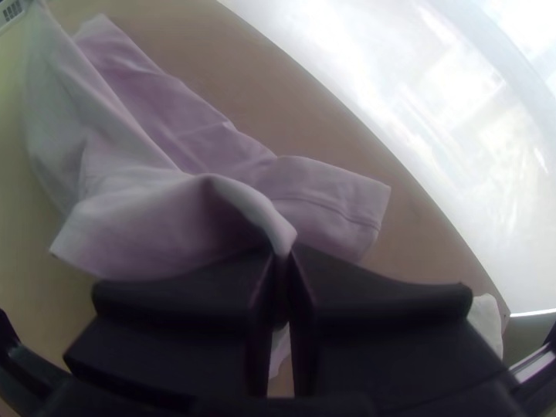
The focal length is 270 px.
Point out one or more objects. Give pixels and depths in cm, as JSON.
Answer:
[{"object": "stitched hem", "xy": [346, 201], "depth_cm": 20.3}]

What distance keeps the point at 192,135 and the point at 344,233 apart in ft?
0.675

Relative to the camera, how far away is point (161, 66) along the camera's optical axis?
310 mm

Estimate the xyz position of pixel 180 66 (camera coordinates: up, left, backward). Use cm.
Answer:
(19.5, 13.9, -31.5)

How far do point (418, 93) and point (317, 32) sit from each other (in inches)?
11.01

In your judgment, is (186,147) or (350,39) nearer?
(186,147)

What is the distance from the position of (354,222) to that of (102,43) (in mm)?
451

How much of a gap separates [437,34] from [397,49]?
99mm

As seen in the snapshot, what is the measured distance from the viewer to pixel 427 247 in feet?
1.031

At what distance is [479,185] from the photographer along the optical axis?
462 mm

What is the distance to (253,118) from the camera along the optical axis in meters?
0.314

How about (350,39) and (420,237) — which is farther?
(350,39)

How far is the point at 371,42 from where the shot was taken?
459mm

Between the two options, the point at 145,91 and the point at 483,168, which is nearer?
the point at 145,91

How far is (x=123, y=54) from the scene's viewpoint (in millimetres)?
302

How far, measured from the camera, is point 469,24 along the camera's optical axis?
0.276 meters

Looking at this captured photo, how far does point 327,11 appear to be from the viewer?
47.4 cm

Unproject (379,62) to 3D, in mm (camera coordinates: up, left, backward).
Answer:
(311, -220, -479)
